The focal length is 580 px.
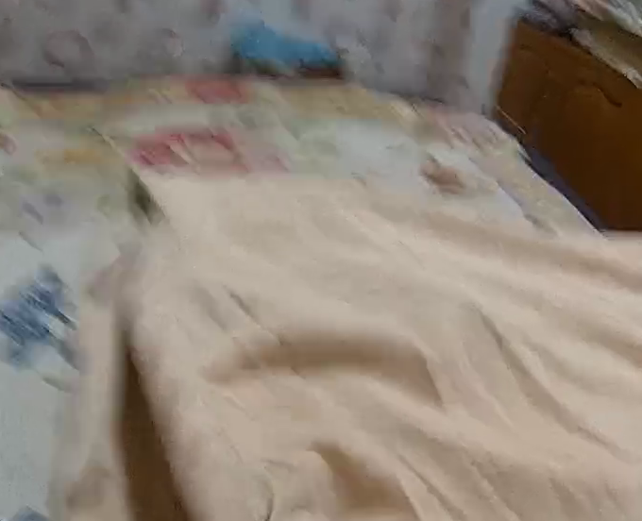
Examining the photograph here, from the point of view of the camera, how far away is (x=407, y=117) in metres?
1.324

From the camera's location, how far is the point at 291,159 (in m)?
1.011

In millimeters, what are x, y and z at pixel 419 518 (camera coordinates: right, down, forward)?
(26, 63, 134)

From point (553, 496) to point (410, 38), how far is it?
2062 mm

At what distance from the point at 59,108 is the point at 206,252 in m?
1.040

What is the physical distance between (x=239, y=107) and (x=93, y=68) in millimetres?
877

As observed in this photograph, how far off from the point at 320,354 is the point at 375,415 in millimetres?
27

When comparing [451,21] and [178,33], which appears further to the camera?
[451,21]

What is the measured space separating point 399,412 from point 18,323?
13.2cm

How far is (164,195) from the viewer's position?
0.767ft

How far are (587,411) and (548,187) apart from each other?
1121mm

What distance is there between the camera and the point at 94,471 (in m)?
0.136

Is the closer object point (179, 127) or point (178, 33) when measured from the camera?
point (179, 127)

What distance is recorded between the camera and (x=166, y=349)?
15.6 cm

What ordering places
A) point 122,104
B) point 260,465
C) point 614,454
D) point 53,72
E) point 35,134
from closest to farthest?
1. point 260,465
2. point 614,454
3. point 35,134
4. point 122,104
5. point 53,72

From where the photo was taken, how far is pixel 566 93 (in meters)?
1.857

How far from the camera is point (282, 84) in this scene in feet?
4.340

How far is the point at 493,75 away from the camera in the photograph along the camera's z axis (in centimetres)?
218.5

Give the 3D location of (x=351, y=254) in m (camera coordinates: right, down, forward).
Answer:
(0.012, -0.003, 0.226)

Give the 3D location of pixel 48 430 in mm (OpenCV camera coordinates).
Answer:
(-78, 46, 150)

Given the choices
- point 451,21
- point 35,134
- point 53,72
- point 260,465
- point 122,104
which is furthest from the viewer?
point 451,21

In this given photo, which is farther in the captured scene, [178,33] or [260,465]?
[178,33]

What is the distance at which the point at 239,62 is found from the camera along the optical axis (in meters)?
1.812
